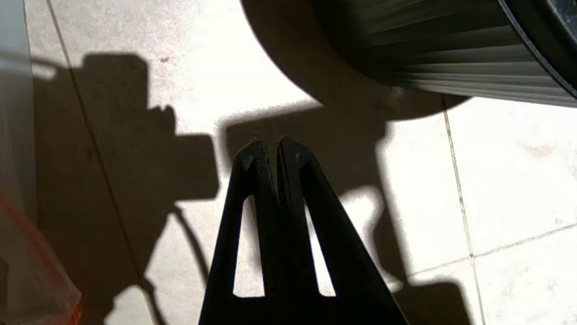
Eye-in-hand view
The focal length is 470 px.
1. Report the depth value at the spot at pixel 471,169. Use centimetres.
49.2 centimetres
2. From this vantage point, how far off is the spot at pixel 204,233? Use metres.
0.423 metres
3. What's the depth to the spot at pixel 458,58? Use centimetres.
24.6 centimetres
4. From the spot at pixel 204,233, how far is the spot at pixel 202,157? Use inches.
2.8 inches
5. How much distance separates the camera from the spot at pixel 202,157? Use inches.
16.2 inches
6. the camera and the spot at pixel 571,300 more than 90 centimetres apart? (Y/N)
N
